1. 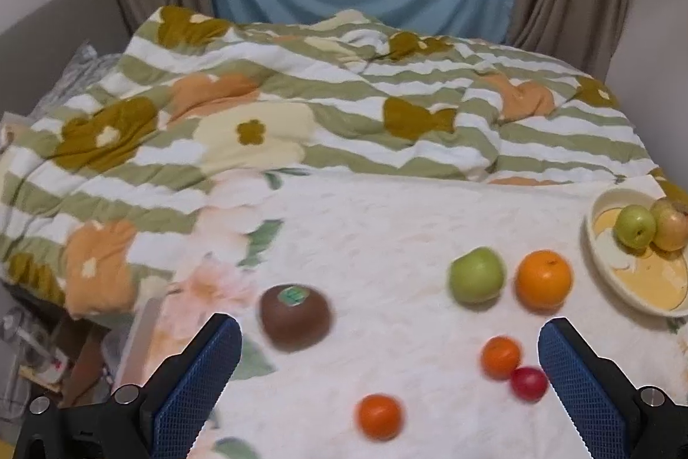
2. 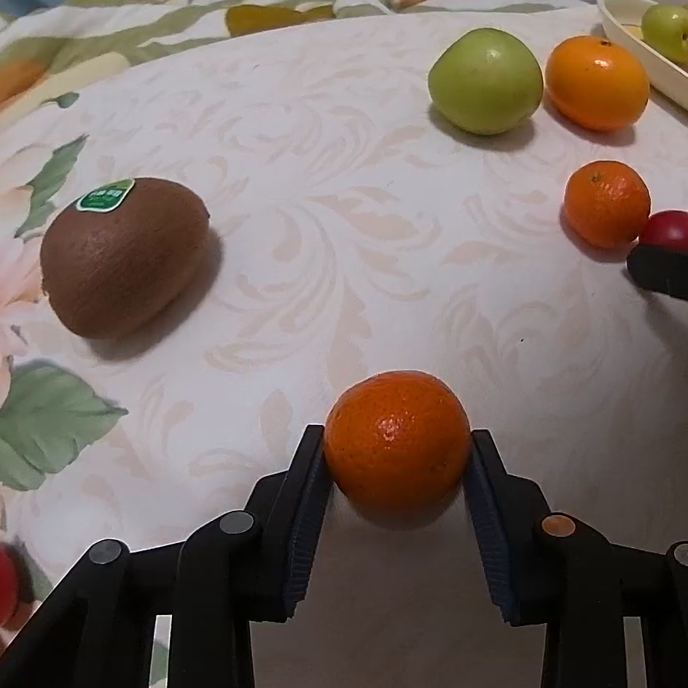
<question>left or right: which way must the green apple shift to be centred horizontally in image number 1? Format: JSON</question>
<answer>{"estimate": "left"}</answer>
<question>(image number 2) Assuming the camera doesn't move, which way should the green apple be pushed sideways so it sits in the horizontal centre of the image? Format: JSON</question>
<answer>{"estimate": "left"}</answer>
